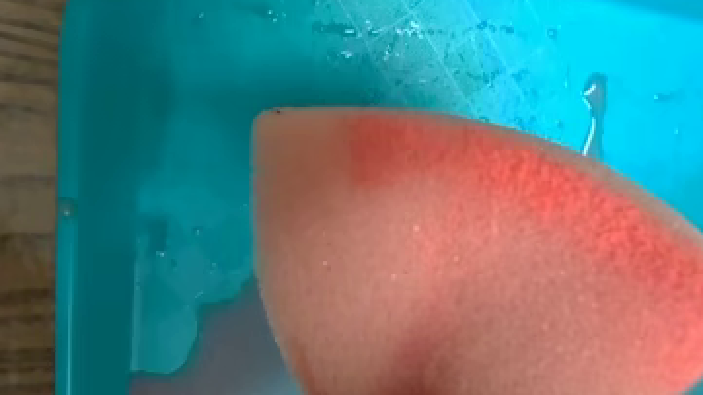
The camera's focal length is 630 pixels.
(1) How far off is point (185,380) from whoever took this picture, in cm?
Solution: 17.2 cm
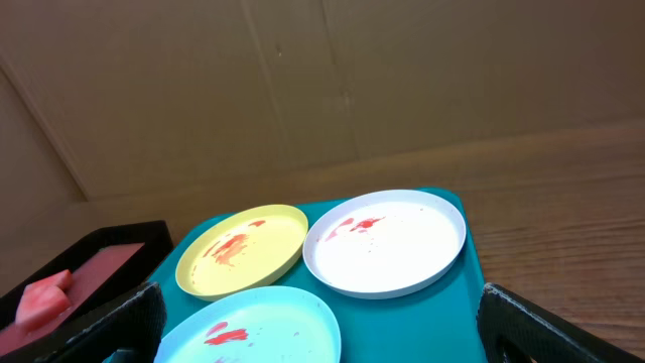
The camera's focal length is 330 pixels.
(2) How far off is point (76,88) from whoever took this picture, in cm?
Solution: 76.5 cm
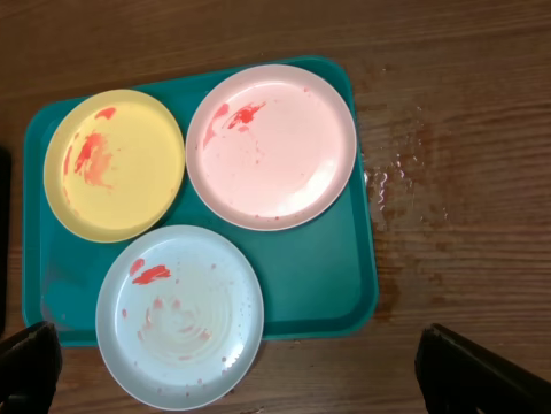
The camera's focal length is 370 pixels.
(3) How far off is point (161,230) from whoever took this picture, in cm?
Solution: 40.7 cm
